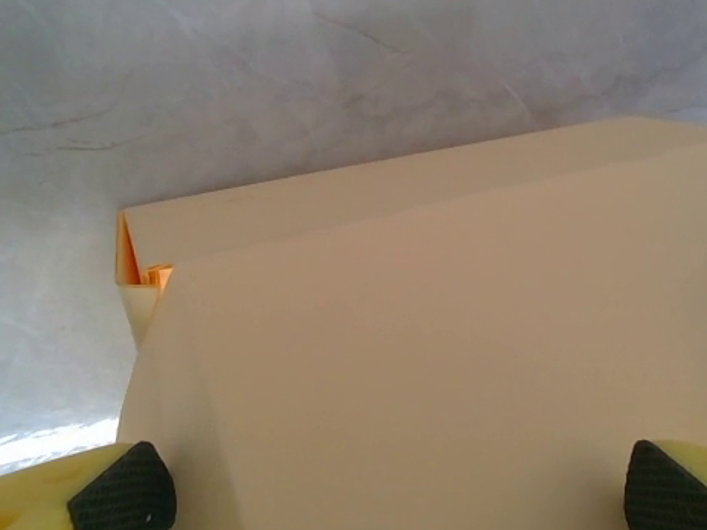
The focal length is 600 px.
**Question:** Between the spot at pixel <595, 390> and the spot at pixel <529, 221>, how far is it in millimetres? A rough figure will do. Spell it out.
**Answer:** thirty-five millimetres

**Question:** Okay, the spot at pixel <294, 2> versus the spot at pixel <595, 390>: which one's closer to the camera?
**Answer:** the spot at pixel <595, 390>

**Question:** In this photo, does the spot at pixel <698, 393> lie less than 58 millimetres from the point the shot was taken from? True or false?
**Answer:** false

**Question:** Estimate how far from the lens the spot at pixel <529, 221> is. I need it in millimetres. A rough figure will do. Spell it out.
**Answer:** one hundred eighteen millimetres

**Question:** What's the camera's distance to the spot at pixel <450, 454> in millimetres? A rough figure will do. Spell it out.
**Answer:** ninety-four millimetres

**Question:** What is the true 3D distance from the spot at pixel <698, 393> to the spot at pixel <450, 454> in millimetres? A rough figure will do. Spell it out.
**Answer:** fifty-two millimetres

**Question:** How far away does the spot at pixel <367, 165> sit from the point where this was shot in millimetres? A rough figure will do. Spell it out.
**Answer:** one hundred fifty-six millimetres

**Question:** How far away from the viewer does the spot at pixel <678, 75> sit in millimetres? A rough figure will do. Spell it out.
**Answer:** two hundred eleven millimetres

